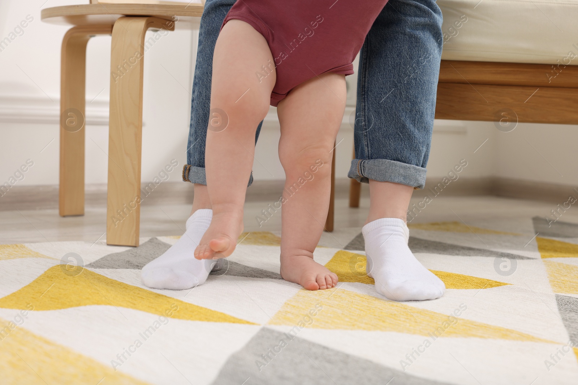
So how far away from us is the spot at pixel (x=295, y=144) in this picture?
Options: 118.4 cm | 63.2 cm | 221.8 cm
118.4 cm
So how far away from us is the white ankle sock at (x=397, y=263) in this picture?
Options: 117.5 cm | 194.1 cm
117.5 cm
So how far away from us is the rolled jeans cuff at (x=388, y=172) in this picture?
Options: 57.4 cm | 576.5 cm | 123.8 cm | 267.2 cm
123.8 cm
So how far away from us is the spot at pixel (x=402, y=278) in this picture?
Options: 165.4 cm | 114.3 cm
114.3 cm
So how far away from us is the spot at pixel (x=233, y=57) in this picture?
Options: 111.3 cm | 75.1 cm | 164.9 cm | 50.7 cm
111.3 cm
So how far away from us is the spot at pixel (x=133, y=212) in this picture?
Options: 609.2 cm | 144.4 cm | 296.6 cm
144.4 cm
